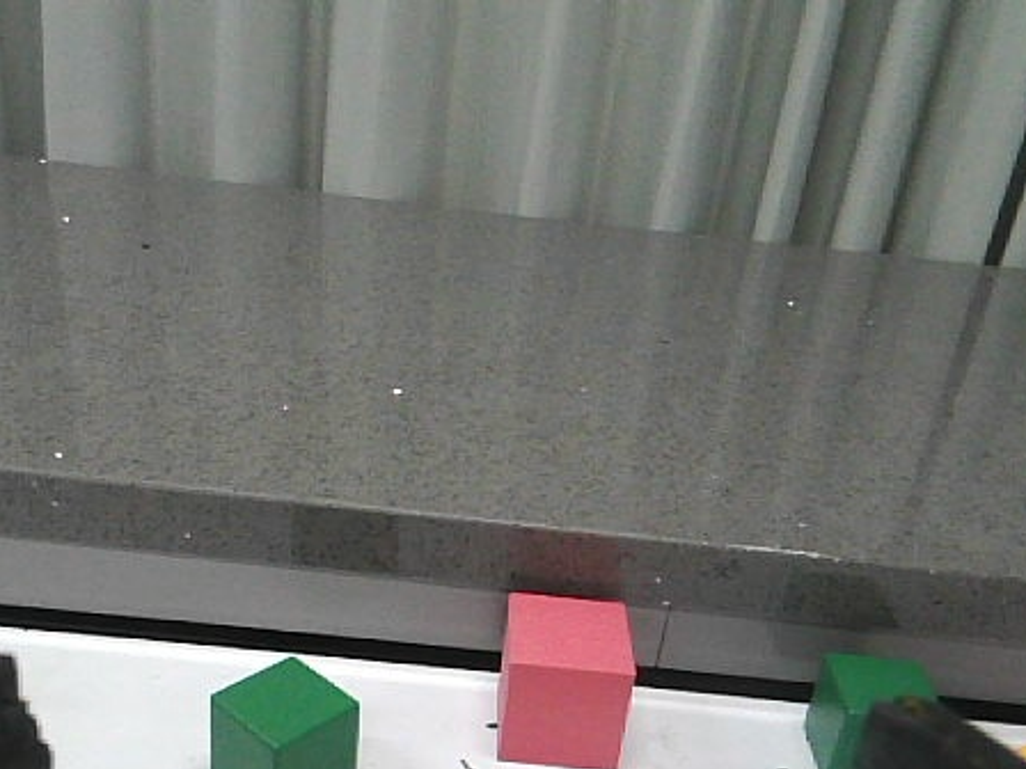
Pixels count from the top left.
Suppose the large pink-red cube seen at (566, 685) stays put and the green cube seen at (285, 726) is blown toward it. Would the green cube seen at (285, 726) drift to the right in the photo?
yes
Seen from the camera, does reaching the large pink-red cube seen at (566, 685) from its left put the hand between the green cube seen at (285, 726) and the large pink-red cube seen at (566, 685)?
yes
